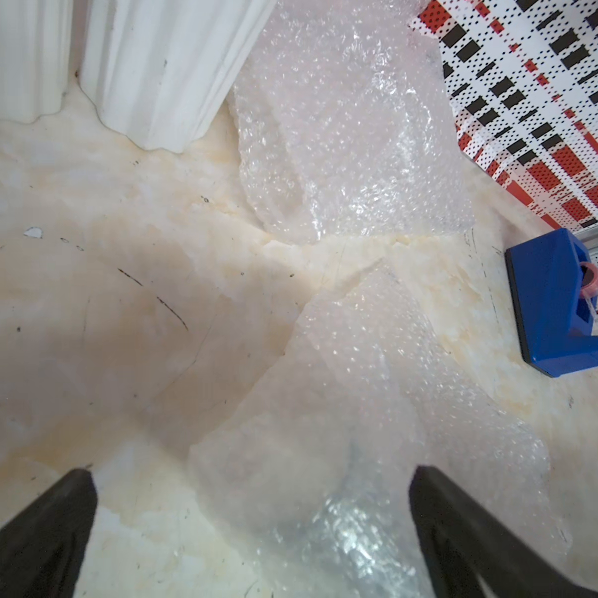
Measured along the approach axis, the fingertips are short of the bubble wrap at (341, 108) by 18.4 centimetres.
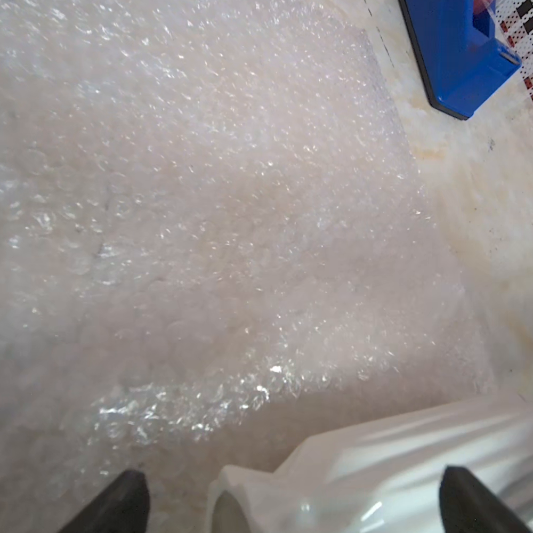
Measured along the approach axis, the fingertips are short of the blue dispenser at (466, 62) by 31.1 centimetres.
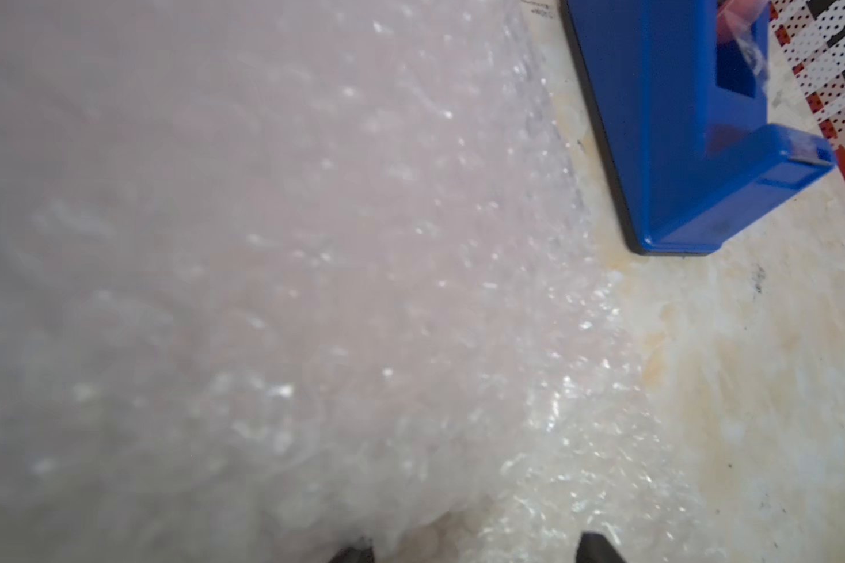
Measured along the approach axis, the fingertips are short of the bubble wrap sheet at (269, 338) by 3.3 centimetres.
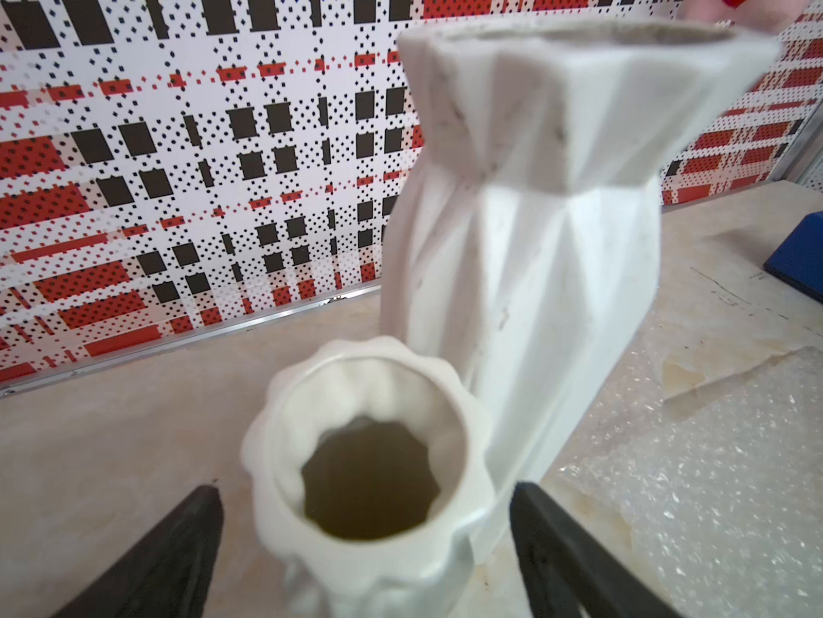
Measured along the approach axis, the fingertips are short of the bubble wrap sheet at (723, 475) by 10.0 centimetres.
